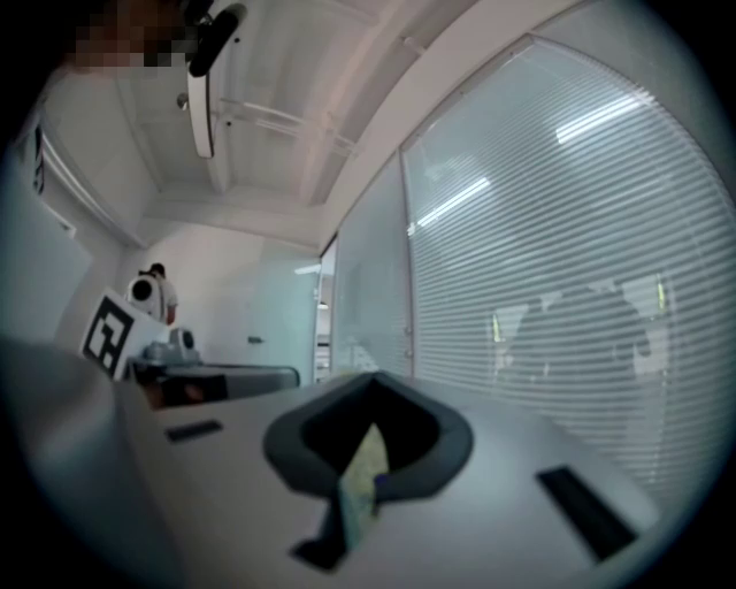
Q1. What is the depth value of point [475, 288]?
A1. 48.8cm

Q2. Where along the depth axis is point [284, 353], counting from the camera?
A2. 200.2cm

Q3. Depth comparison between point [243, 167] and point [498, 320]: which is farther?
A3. point [243, 167]

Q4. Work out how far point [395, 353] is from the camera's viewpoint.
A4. 75.5cm

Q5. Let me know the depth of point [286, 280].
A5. 222.7cm

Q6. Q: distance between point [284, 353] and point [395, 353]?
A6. 182.7cm

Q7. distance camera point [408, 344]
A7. 67.7cm

